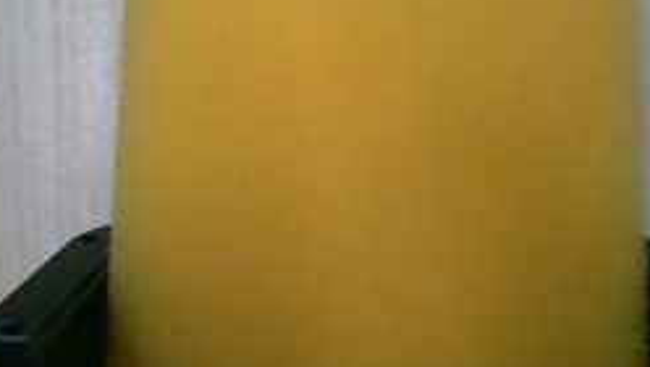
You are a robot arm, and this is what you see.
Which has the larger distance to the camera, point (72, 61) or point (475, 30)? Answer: point (72, 61)
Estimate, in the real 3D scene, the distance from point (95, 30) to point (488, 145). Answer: approx. 8.5 cm
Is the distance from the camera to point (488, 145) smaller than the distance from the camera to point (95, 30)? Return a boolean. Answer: true
